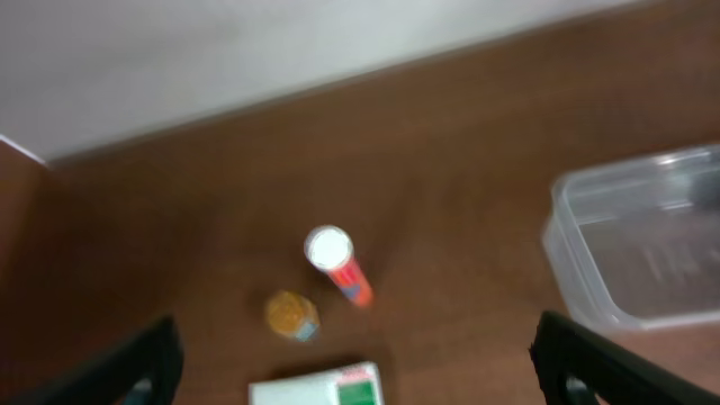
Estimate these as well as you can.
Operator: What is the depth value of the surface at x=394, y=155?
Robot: Approx. 48.0 centimeters.
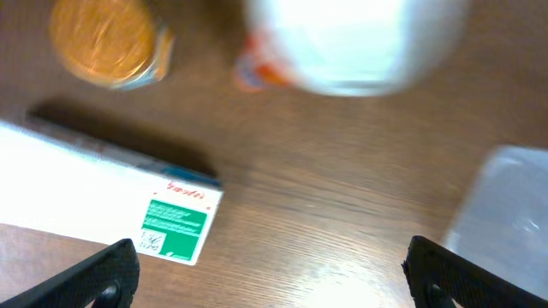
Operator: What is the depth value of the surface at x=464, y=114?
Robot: Approx. 21.8 centimeters.
